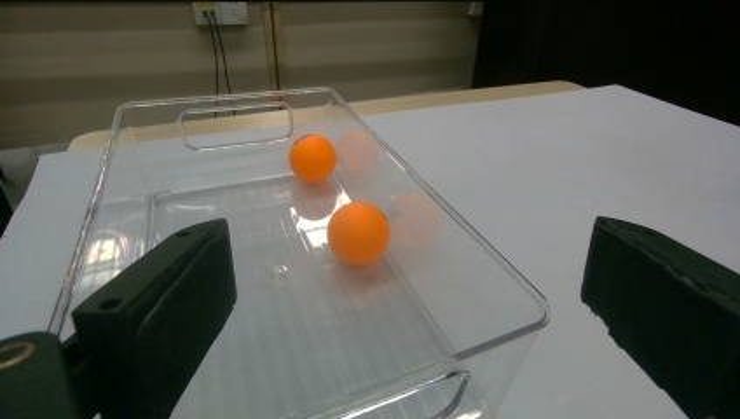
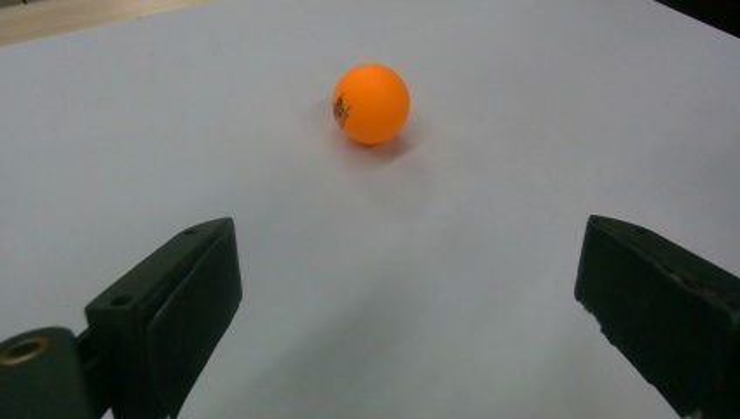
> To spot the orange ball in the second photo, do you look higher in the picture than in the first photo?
yes
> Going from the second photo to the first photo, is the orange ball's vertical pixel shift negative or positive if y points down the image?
positive
